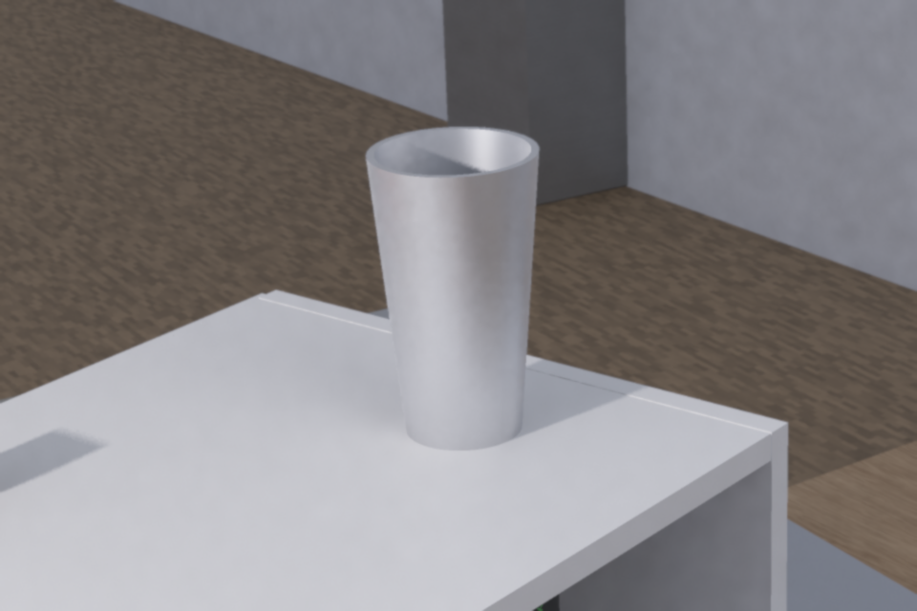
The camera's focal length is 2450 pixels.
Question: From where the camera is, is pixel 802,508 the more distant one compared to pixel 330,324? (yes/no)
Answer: Yes

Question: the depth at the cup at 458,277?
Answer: Around 36.4 inches

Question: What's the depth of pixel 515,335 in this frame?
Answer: Around 37.3 inches

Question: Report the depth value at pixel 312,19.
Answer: Around 194.9 inches

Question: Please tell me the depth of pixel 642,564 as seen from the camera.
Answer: Around 40.3 inches

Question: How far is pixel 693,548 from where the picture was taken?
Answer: Around 39.5 inches

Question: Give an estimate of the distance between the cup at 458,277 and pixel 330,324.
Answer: Around 7.0 inches

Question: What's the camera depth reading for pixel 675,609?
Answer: Around 40.1 inches

